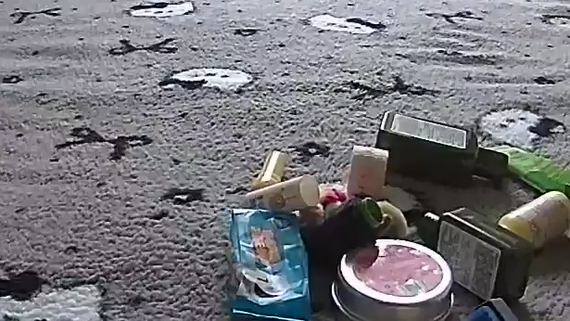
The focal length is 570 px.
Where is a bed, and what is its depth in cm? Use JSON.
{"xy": [51, 124], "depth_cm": 51.2}
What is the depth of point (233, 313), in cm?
28.9
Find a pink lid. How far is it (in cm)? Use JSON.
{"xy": [393, 288], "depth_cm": 28.4}
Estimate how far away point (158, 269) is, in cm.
33.8
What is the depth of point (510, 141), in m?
0.47
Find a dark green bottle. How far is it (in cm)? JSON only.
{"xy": [431, 143], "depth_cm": 41.4}
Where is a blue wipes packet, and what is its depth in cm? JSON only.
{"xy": [269, 265], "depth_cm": 32.3}
